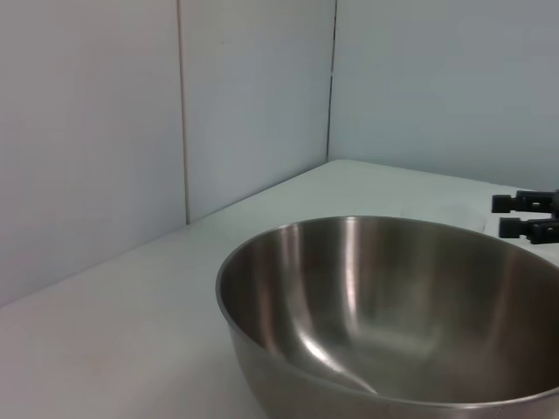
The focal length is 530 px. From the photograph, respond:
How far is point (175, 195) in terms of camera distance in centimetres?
62.1

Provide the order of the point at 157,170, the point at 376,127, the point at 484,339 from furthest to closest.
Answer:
the point at 376,127 > the point at 157,170 > the point at 484,339

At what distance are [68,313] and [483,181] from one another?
0.687 meters

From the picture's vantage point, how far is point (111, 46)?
0.495 metres

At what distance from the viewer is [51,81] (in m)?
0.452

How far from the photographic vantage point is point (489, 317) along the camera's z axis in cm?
38.0

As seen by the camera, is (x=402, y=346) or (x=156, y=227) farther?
(x=156, y=227)

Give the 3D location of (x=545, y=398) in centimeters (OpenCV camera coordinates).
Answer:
(11.4, 7.8, 22.5)

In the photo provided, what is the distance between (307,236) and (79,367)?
0.626 feet

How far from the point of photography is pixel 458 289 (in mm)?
402

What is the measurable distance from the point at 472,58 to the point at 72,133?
617 mm

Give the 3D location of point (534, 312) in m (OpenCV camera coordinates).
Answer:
(0.171, 0.066, 0.351)

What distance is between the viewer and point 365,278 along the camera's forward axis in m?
0.424

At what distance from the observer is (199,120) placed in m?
0.627

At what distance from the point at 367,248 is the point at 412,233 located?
0.122ft

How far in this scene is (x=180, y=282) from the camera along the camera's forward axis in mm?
509

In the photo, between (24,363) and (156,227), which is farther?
(156,227)

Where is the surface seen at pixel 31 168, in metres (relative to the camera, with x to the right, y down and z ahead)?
(-0.205, -0.037, 0.453)

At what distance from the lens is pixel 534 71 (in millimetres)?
798

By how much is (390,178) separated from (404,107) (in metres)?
0.128

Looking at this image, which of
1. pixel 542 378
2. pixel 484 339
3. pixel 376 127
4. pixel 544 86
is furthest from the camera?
pixel 376 127

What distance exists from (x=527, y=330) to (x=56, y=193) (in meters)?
0.394

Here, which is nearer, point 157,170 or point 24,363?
point 24,363
